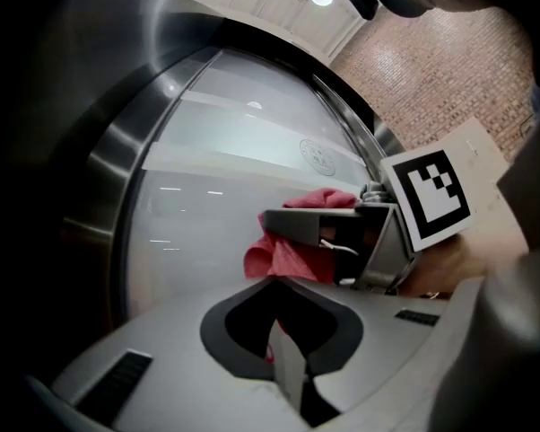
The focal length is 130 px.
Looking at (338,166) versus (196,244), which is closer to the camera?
(196,244)

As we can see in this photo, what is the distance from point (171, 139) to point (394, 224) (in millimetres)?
276

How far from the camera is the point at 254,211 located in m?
0.191

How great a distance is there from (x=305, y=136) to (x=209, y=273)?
40.2 centimetres

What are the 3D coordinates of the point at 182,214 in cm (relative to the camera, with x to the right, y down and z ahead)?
(-10.4, -0.2, 14.5)

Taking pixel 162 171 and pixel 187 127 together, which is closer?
pixel 162 171

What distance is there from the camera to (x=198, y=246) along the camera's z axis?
143mm

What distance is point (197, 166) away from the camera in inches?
6.73

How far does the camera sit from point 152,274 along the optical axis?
10.9 cm

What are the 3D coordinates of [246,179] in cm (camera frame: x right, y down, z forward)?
(-3.7, -5.7, 20.4)

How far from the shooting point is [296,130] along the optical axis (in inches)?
13.46

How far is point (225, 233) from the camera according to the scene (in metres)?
0.163

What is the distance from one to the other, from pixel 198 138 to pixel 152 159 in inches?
3.16

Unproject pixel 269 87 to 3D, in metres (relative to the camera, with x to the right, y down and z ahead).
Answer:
(0.000, -0.498, 0.402)

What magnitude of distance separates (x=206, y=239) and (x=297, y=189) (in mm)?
180

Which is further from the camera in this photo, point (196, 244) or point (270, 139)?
point (270, 139)

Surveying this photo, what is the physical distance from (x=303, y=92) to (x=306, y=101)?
0.158 metres

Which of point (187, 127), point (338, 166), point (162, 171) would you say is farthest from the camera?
point (338, 166)

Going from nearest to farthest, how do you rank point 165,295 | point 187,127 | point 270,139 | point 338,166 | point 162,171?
point 165,295
point 162,171
point 187,127
point 270,139
point 338,166

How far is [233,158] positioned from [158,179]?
0.382ft

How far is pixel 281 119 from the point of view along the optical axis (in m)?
0.329

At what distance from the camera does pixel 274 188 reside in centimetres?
22.4

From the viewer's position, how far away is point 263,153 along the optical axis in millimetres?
243
